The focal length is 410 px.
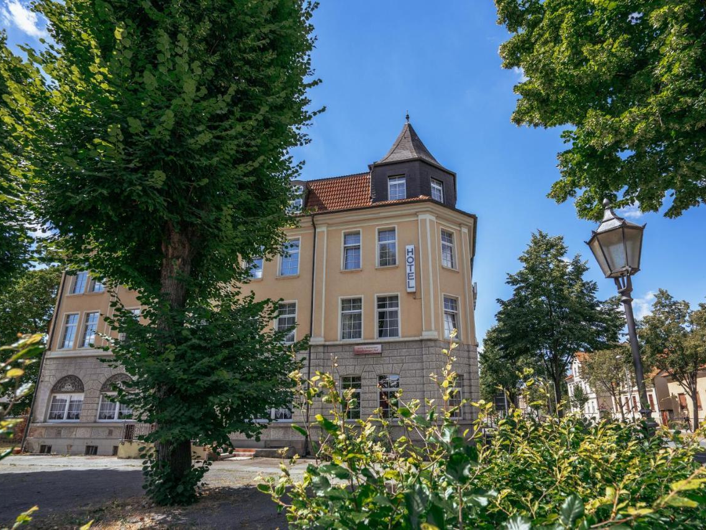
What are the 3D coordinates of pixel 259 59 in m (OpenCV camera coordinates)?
(-1.80, -4.00, 8.12)

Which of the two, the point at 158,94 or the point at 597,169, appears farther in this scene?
the point at 597,169

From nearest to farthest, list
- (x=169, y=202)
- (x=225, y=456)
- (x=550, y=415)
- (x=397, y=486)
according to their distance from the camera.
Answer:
(x=397, y=486)
(x=550, y=415)
(x=169, y=202)
(x=225, y=456)

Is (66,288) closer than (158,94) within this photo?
No

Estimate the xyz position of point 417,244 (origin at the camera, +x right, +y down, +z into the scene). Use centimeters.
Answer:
(303, -95, 1908)

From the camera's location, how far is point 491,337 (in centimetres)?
2454

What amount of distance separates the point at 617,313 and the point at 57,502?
86.3 ft

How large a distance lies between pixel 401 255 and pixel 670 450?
17.0m

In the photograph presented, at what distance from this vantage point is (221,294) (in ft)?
31.4

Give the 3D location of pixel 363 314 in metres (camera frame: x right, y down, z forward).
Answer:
(0.51, 2.26, 18.96)

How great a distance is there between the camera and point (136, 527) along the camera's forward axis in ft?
17.8

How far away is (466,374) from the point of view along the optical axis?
700 inches

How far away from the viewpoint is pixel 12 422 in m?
1.28

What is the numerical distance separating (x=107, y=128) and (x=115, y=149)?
18.4 inches

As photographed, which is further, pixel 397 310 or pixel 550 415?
pixel 397 310

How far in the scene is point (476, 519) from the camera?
1.73m

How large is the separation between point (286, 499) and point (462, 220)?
53.3ft

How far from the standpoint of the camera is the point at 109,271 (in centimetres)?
872

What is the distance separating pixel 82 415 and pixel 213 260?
1889 cm

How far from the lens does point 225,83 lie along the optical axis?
7.75 metres

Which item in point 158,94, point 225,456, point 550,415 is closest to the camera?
point 550,415

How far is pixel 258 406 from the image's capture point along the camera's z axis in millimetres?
6865

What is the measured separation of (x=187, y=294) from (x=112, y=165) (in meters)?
2.72
